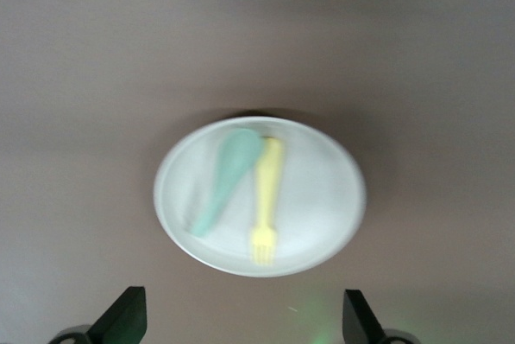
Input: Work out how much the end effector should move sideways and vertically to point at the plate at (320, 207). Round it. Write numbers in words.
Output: Right: seven centimetres and up: two centimetres.
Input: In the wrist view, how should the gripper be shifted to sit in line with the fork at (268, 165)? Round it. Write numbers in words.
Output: Right: one centimetre and up: six centimetres.
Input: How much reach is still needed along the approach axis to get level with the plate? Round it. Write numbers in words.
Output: Nineteen centimetres.
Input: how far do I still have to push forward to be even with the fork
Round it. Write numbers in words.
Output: Sixteen centimetres.
